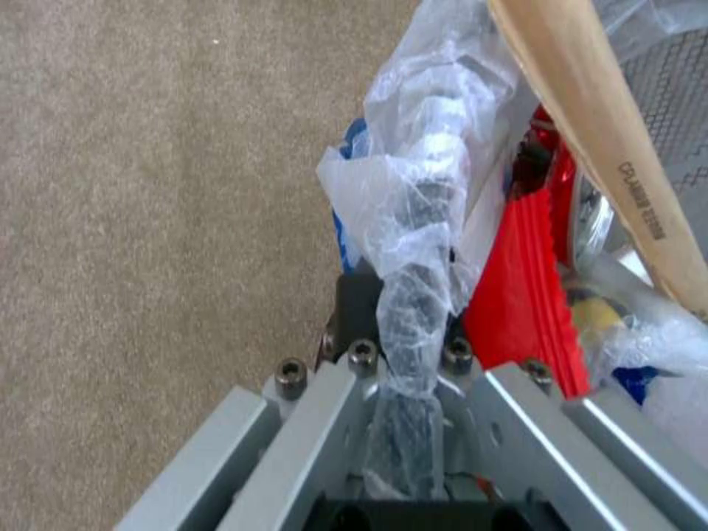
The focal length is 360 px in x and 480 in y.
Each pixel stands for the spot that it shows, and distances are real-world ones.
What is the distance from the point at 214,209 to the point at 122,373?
6.16 inches

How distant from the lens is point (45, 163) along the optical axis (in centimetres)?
38.1

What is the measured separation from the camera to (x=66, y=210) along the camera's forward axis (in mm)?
372

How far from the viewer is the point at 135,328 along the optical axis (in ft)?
1.173

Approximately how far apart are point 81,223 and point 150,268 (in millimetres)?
79

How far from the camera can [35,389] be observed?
1.064 feet

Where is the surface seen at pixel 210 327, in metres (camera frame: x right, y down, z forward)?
(-0.149, 0.046, 0.375)

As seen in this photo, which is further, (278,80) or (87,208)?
(278,80)

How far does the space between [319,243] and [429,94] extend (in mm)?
326

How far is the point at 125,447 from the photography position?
0.330 m

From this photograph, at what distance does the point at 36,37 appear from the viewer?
41.8cm

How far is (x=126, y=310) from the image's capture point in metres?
0.360

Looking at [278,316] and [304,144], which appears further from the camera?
[304,144]

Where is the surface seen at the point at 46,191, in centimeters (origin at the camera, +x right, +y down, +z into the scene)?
(-32.2, -6.1, 37.3)

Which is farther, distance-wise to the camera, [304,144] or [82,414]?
[304,144]

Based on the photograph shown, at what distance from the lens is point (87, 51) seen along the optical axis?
0.428m

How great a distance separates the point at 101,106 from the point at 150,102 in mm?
52
